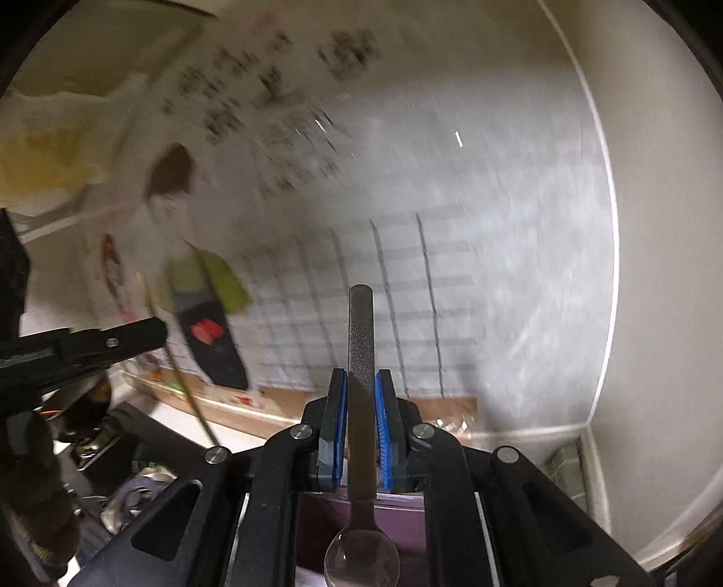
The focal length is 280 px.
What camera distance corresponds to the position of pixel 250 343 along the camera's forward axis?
1.198 ft

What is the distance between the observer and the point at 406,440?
0.258 ft

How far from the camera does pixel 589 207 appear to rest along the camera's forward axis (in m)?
0.164

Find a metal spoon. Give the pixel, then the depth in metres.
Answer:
(361,406), 0.126 metres

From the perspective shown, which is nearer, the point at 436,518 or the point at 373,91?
the point at 436,518

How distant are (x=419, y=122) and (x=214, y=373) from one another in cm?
48.2

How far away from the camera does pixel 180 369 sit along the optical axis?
0.498m

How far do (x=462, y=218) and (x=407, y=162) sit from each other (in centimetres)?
6.6

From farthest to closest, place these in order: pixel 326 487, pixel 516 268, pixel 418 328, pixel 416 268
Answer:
1. pixel 418 328
2. pixel 416 268
3. pixel 516 268
4. pixel 326 487

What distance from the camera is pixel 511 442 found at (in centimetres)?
26.6

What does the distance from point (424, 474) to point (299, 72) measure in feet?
1.060

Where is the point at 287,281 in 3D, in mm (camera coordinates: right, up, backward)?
(-81, 28, -300)

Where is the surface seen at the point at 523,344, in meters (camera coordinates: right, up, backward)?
(0.155, -0.036, -0.233)

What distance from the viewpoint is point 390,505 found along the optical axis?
18.7 cm

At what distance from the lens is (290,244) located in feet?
0.921

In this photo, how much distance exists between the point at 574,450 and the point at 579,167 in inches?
11.63

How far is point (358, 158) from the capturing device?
222 mm

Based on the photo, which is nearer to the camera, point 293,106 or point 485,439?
point 293,106
